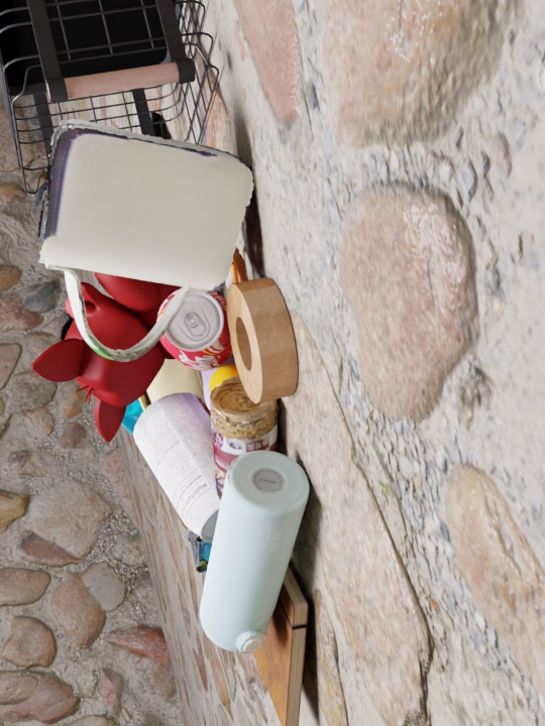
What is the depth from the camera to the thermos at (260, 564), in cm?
77.2
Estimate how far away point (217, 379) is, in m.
0.871
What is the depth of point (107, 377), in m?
0.826
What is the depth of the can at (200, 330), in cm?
80.1
